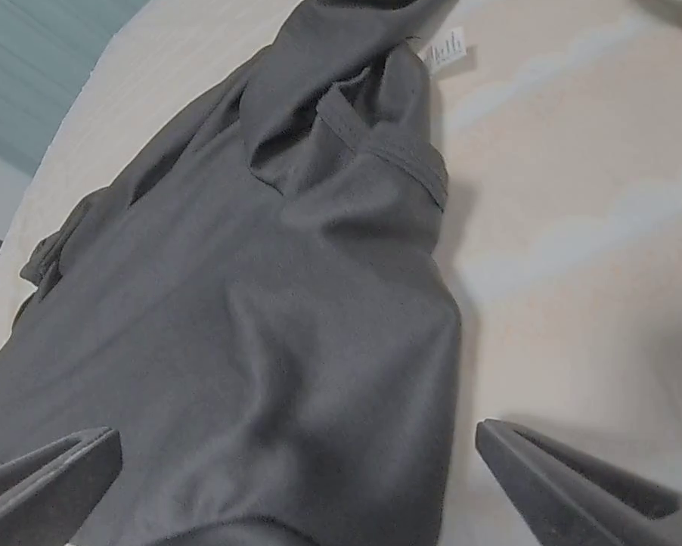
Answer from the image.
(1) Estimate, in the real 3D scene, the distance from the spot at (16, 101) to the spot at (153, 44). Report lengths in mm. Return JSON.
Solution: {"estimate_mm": 1706}
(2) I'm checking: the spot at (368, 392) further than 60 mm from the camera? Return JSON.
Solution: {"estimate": true}
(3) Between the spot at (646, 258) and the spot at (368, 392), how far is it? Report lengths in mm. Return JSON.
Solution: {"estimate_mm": 95}
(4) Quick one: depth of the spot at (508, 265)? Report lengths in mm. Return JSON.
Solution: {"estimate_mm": 127}
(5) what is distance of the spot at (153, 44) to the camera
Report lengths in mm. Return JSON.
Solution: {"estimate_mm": 559}
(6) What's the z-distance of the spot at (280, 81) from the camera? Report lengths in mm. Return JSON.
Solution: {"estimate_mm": 199}
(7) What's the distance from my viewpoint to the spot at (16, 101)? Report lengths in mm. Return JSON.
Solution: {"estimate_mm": 1484}
